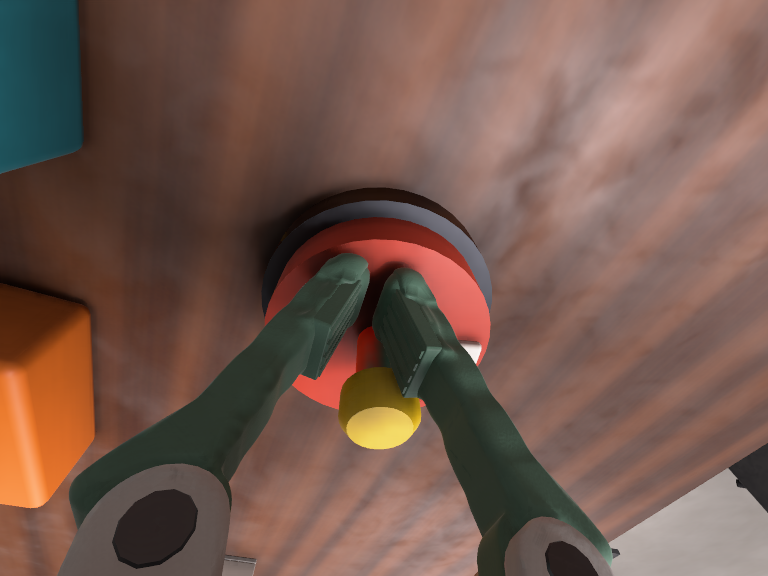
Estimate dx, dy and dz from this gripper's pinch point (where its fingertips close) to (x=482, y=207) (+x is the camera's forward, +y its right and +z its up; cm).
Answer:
(2.6, 5.0, 3.9)

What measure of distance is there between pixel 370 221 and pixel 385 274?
0.023 metres

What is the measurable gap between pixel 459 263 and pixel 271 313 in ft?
0.254

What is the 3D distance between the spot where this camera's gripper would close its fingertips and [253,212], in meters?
0.070

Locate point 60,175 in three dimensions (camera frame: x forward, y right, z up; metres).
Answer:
(0.149, -0.138, 0.048)

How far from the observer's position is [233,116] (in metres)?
0.139

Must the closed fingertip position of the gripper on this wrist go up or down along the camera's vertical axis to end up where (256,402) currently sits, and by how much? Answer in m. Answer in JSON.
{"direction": "down", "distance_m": 0.022}

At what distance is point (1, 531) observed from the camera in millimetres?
309

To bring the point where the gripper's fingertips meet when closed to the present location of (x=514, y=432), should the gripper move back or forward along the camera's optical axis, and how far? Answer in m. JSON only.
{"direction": "back", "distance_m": 0.052}

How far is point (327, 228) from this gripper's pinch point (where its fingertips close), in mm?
34

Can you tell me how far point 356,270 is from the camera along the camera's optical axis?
0.386 ft

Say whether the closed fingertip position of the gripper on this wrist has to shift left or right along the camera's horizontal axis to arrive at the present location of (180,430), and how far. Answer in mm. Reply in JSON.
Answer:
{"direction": "left", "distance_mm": 30}

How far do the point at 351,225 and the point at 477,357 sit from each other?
77 mm

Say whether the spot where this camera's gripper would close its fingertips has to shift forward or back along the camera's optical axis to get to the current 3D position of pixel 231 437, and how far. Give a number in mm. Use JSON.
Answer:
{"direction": "back", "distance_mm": 72}

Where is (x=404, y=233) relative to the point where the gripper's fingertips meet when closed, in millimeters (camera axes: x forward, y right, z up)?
(-3, 13, 22)

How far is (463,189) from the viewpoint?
0.515 feet

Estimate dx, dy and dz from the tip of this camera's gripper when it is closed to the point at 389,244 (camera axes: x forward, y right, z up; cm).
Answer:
(-0.9, 0.7, 1.7)

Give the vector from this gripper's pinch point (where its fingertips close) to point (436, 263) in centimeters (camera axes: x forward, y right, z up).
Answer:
(-0.5, 2.5, 1.1)

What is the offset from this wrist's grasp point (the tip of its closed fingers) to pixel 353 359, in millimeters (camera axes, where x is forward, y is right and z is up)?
(20, -9, -30)

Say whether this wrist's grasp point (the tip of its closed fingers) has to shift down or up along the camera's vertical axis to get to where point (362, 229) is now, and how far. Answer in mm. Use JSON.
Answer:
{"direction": "up", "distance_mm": 24}
